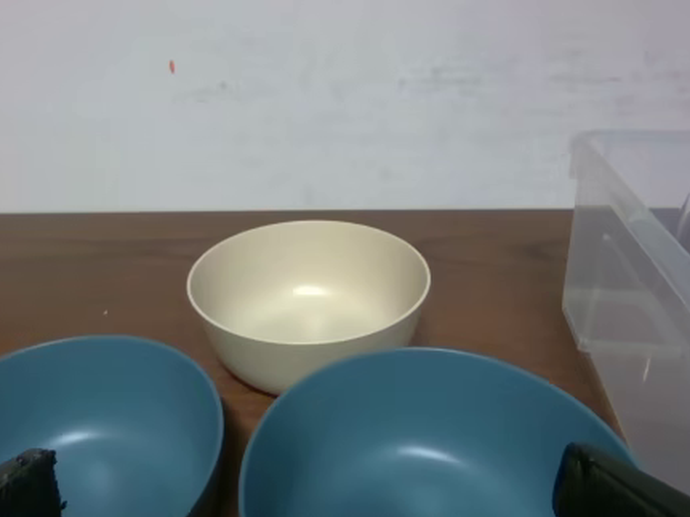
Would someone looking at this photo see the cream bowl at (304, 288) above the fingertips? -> Yes.
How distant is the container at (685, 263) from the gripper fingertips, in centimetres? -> 21.1 cm.
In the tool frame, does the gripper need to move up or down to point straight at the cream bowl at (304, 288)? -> Down.
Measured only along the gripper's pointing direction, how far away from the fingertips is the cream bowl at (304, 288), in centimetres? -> 33.5 cm.
